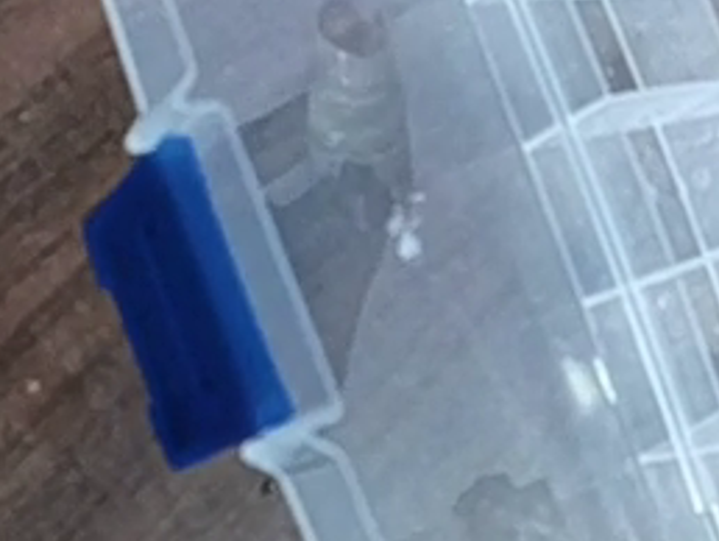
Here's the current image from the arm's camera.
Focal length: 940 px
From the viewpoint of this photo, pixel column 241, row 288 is 7.2 centimeters away.
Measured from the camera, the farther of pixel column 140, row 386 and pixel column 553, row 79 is pixel column 553, row 79.
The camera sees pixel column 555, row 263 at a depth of 13.3 centimeters.
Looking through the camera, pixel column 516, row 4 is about 13.5 centimeters away.
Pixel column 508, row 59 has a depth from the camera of 13.5 centimeters.
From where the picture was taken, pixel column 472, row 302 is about 12.5 centimeters away.
